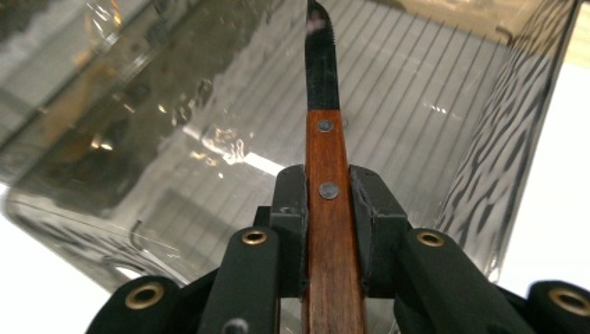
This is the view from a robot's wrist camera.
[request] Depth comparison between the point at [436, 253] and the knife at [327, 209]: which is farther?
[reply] The knife at [327, 209], by depth.
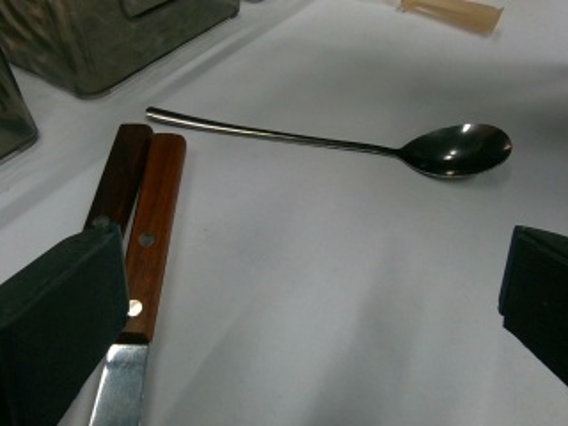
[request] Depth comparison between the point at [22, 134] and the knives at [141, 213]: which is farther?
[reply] The point at [22, 134], by depth.
